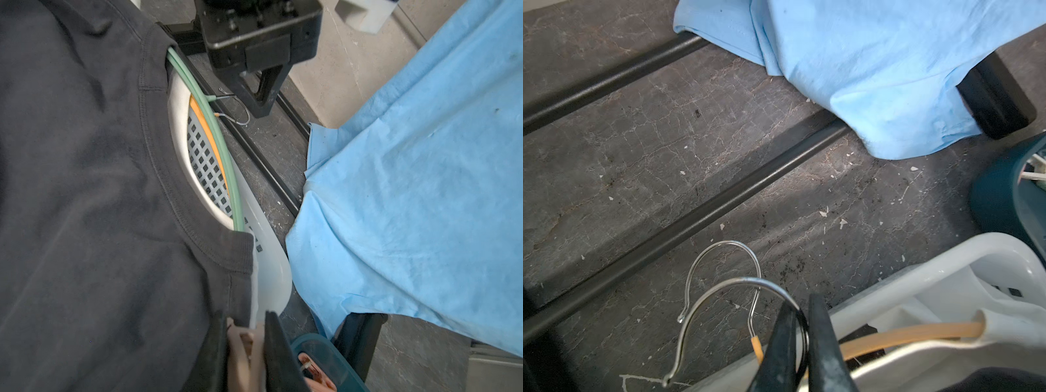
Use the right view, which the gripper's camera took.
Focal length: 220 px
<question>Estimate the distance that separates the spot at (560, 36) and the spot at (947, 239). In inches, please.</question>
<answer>That's roughly 19.3 inches.</answer>
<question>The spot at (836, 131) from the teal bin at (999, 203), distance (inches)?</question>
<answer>Somewhere around 7.1 inches.</answer>
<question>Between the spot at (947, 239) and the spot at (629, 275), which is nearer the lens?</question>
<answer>I'd say the spot at (629, 275).</answer>
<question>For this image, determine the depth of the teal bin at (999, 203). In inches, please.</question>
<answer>Estimated at 8.1 inches.</answer>
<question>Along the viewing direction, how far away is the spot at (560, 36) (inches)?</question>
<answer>Around 10.1 inches.</answer>
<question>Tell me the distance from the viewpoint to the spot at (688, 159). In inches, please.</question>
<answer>9.8 inches.</answer>
